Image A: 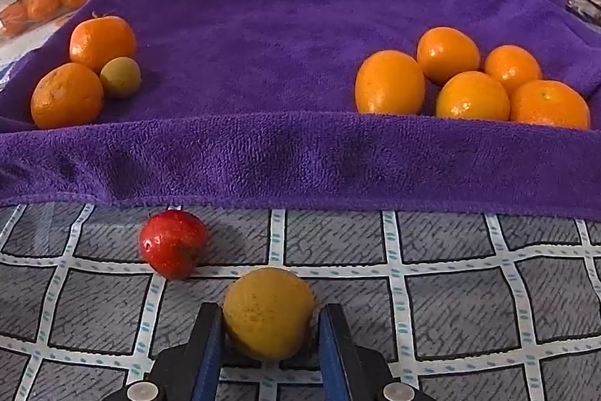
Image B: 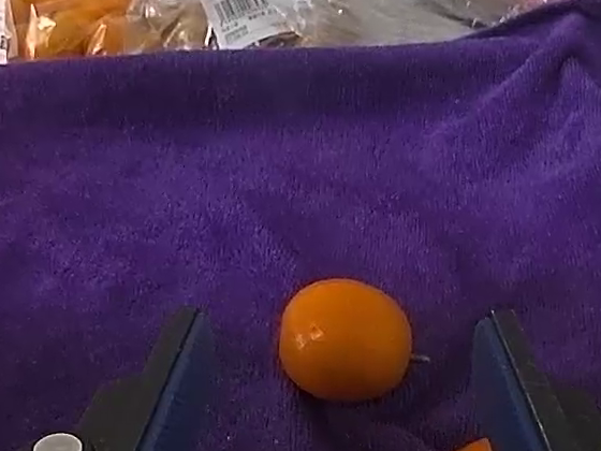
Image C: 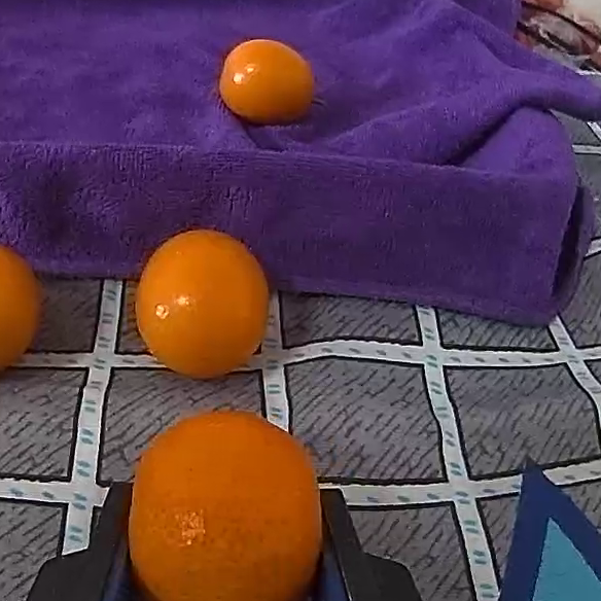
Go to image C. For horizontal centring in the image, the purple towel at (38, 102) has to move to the right.
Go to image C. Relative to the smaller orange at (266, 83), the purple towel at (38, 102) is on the left in the image.
